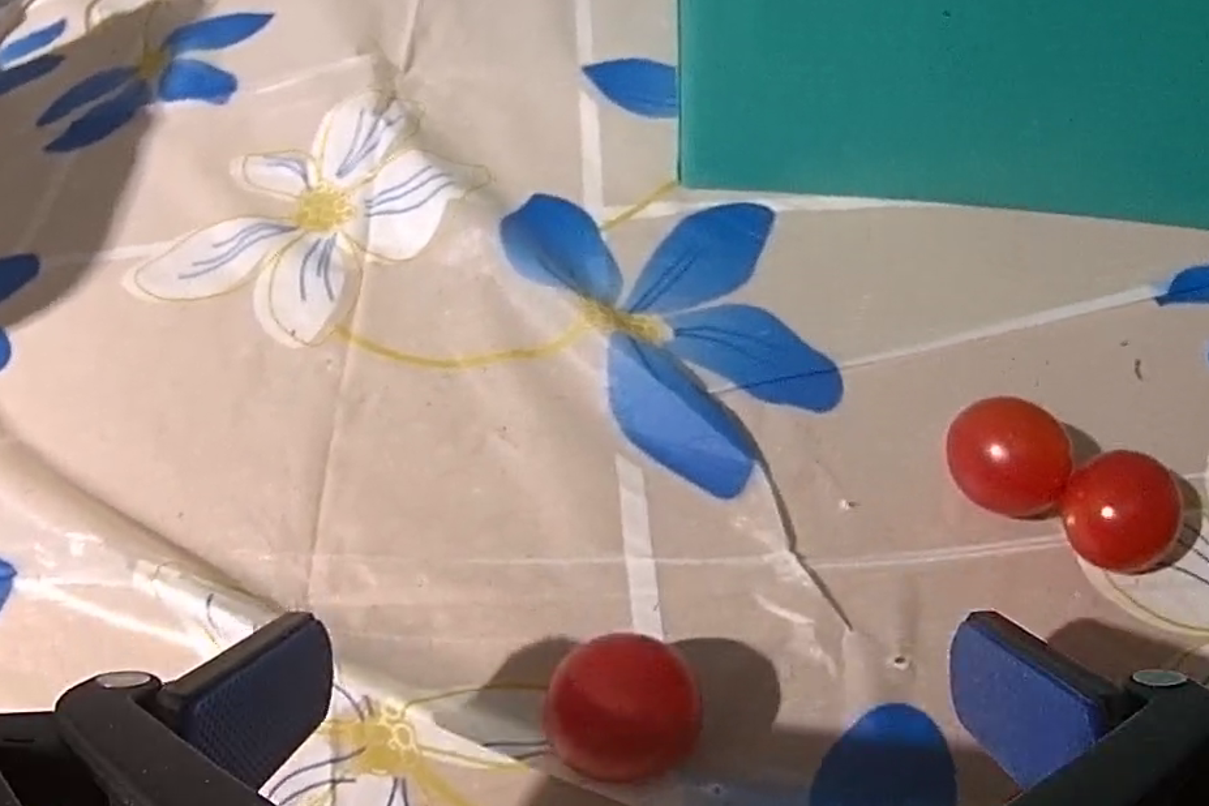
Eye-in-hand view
### Is the small red cherry tomato's width bigger than 0.014 m?
yes

### Please compare the teal cardboard box and the small red cherry tomato and say which is nearer to the camera. Answer in a sentence.
The nearer one is the small red cherry tomato.

### How far is the teal cardboard box at (1066, 46) to the small red cherry tomato at (622, 704) in m? Tell me briefly.
About 0.198 m apart.

